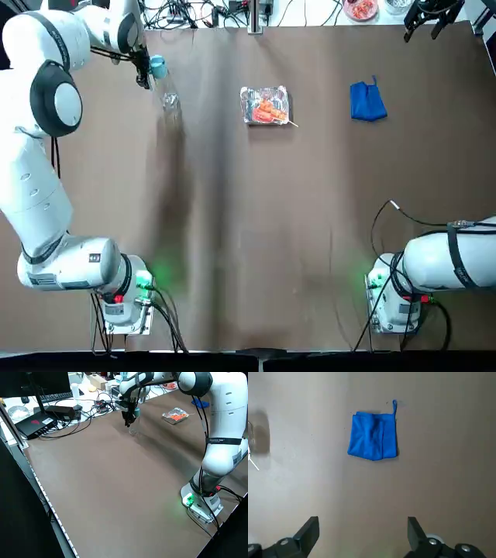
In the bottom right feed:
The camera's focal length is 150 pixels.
Query: how far ahead along the gripper direction is the dishcloth at (372,436)
Measure in centimeters.
Result: 35.3 cm
Query: How much should the hand move in the plane normal to the approach direction to point right at the dishcloth at (372,436)? Measure in centimeters.
Result: 0.9 cm right, 11.2 cm up
